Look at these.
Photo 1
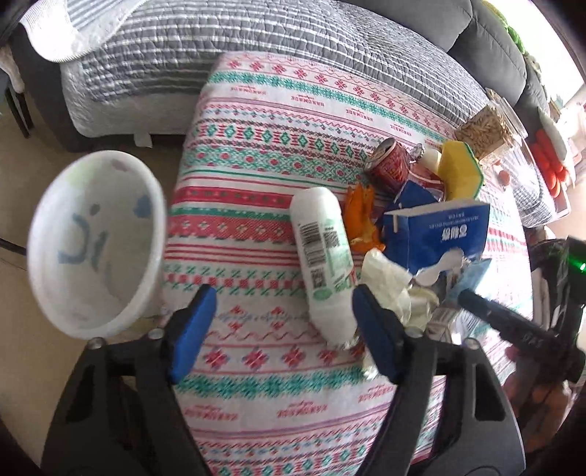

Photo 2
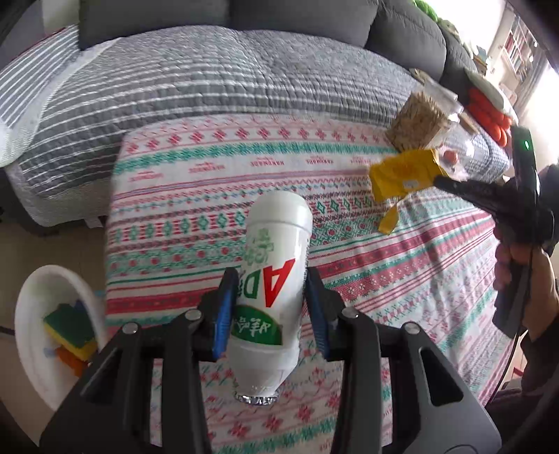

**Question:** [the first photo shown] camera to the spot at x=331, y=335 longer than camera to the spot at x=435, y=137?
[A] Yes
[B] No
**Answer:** B

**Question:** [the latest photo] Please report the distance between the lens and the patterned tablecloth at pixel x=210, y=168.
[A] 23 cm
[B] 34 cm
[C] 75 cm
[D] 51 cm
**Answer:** A

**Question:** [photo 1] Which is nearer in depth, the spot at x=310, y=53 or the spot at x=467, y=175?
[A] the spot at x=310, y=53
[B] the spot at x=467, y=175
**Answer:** B

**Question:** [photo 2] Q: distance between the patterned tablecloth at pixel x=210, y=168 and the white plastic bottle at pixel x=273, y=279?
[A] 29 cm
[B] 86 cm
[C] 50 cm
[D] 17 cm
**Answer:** D

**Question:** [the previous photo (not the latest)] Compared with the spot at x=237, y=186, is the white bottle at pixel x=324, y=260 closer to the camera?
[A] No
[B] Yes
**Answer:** B

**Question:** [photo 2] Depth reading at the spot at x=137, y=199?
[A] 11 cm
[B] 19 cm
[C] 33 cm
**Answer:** B

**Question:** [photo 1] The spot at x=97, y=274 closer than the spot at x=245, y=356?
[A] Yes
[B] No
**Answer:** B

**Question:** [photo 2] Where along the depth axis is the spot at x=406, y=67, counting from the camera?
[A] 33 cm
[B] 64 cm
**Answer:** B

